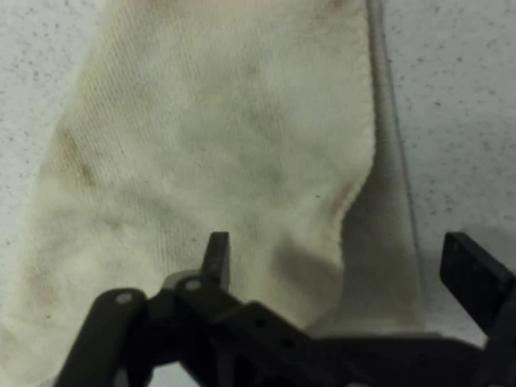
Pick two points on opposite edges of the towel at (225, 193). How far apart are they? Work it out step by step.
Real size ≈ 16.3 cm
Opposite edges: (34, 193), (357, 193)
Size in pixels = 357 − 34 = 323 px
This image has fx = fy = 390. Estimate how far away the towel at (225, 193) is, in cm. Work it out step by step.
Distance = focal length × real size / size in pixels = 390 × 16.3 / 323 = 19.7 cm
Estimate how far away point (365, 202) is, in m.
0.188
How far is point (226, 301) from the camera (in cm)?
10.7
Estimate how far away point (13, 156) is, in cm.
20.4
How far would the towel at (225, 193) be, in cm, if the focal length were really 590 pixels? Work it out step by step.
Distance = focal length × real size / size in pixels = 590 × 16.3 / 323 = 29.8 cm
